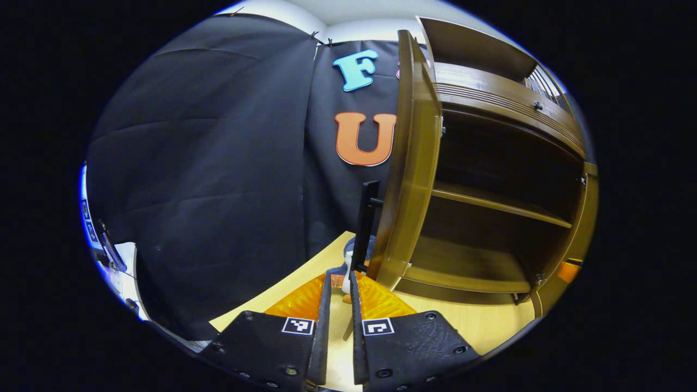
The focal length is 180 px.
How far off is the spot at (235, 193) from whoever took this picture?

approx. 55.6 centimetres

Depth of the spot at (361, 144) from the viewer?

approx. 75.8 centimetres

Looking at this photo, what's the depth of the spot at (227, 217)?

approx. 54.6 centimetres

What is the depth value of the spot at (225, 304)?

approx. 53.9 centimetres

